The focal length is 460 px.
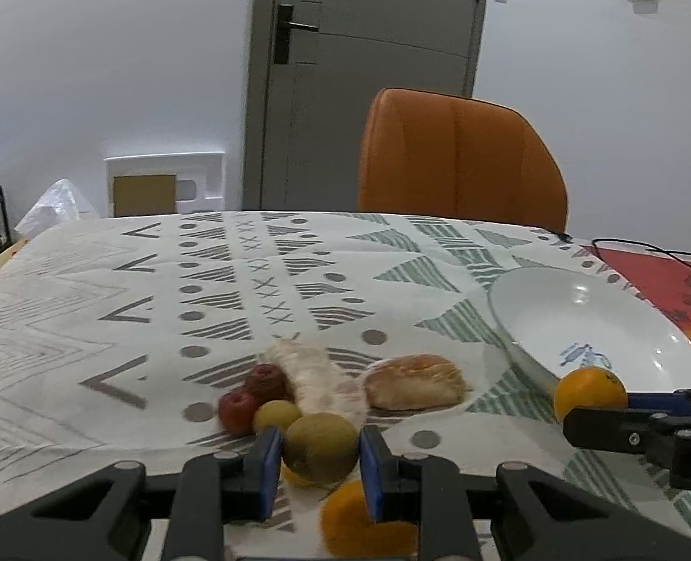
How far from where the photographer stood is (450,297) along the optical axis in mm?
392

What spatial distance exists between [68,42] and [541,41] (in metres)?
1.647

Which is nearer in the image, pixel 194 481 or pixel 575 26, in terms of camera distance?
pixel 194 481

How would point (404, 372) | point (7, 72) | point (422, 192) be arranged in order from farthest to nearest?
point (7, 72), point (422, 192), point (404, 372)

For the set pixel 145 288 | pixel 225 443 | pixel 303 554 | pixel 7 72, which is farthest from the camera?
pixel 7 72

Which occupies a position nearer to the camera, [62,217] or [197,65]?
[62,217]

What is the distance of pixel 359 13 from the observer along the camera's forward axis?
1489 mm

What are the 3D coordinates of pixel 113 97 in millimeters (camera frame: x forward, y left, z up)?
(1410, 832, 696)

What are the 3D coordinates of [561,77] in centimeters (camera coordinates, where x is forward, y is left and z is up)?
(121.6, -68.2, 65.7)

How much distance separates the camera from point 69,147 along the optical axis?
143.5 cm

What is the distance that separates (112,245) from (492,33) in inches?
66.33

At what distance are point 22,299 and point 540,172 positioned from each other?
35.60 inches

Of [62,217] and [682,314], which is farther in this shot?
[62,217]

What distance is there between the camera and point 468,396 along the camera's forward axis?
284mm

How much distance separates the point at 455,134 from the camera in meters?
0.851

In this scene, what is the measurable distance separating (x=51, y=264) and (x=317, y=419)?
1.209 ft

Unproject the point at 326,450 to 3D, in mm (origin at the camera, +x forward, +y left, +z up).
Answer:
(135, 6, -53)

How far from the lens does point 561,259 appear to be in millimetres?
524

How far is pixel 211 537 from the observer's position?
0.062 meters

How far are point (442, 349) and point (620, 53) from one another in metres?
1.158

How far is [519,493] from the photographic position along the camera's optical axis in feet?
0.255

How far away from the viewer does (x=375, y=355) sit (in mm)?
310

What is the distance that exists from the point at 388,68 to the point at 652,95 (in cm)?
100.6
